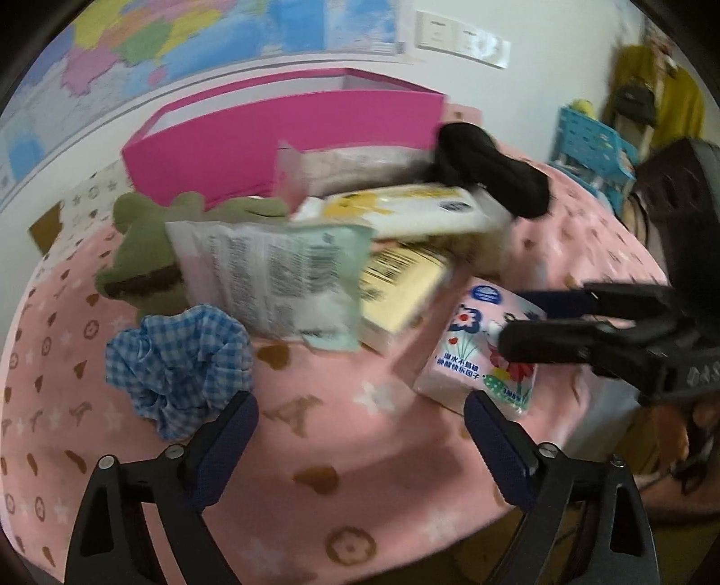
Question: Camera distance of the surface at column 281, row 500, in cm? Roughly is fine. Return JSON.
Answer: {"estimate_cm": 10}

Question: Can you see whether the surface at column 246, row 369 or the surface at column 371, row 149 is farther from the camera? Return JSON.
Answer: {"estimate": "surface at column 371, row 149"}

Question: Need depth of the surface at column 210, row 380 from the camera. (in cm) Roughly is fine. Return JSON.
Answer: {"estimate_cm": 11}

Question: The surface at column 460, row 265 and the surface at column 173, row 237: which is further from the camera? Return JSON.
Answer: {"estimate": "surface at column 460, row 265"}

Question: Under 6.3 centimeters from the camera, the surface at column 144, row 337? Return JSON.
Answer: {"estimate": false}

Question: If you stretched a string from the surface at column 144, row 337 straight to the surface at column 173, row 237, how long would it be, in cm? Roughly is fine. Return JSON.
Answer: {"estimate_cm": 5}

